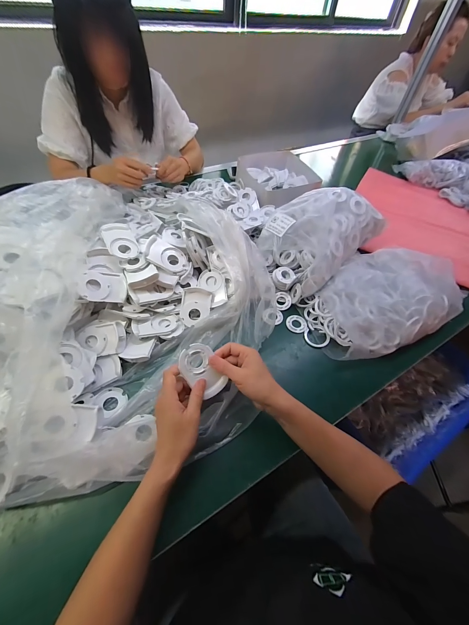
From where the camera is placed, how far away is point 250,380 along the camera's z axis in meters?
0.36

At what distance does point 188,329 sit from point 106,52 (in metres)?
0.78

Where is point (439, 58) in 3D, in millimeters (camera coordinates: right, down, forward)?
(1004, -1248, 1230)

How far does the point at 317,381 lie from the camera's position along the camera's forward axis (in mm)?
466

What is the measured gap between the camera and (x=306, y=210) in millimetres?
577

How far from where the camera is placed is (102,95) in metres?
0.76

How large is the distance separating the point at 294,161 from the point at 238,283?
0.59m

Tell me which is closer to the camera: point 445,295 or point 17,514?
point 17,514

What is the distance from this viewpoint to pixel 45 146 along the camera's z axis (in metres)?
0.75

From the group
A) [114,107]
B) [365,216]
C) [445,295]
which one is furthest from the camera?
[114,107]

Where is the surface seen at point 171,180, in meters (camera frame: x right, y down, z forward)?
(-0.186, -0.389, 0.735)

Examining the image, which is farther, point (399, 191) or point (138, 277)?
point (399, 191)

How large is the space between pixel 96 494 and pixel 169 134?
3.498 feet

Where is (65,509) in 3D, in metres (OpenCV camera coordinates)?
(-0.227, 0.265, 0.336)

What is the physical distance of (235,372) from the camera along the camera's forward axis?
0.37 m

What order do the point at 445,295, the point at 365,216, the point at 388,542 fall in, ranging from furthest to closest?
the point at 365,216 > the point at 445,295 > the point at 388,542

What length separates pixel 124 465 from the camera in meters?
0.35

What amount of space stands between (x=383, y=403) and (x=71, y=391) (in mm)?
839

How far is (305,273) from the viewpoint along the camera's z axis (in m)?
0.54

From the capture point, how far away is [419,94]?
1.39 m

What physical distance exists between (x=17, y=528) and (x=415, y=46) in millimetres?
2236

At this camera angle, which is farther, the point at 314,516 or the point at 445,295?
the point at 445,295

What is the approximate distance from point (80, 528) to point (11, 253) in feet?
1.44
